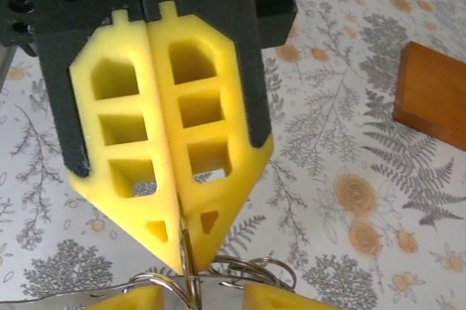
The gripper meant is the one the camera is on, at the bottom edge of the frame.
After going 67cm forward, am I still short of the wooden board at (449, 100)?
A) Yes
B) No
B) No
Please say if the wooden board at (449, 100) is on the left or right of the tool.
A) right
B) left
A) right
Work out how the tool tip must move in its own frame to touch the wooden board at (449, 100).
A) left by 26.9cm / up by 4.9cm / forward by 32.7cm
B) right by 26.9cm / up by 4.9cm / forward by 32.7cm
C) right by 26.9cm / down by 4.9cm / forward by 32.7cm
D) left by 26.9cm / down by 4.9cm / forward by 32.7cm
C) right by 26.9cm / down by 4.9cm / forward by 32.7cm
